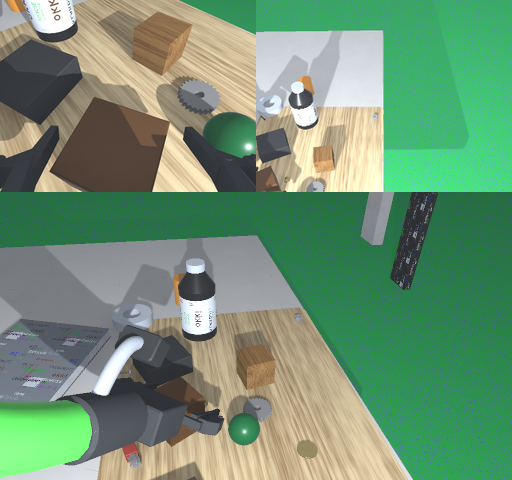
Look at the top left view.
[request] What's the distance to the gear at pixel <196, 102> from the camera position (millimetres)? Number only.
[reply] 171
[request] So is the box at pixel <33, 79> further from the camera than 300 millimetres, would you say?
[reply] no
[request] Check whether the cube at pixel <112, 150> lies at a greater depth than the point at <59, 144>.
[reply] no
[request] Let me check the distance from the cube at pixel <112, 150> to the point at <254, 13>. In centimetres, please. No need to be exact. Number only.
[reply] 200
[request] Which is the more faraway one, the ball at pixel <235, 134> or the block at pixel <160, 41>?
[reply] block
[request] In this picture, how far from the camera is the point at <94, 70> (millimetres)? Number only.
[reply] 204
